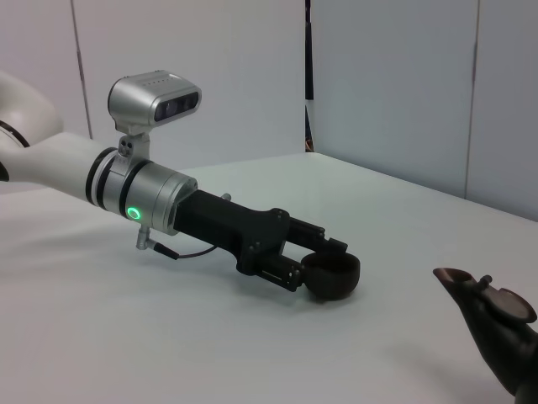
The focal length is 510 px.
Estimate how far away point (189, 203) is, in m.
0.455
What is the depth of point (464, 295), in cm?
28.5
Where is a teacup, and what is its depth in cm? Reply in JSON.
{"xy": [331, 277], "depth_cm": 43.4}
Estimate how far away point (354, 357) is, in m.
0.365
